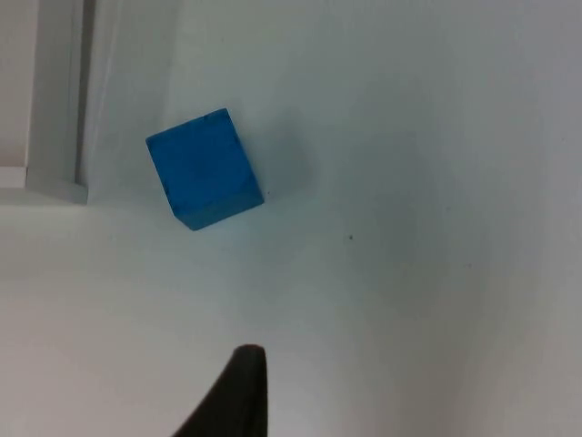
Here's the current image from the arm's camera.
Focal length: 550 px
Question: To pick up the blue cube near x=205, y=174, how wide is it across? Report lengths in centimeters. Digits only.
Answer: 4.9

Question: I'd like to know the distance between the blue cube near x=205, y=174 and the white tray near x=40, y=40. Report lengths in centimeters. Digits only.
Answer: 12.4

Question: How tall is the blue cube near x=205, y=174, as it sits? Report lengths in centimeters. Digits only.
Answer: 5.3

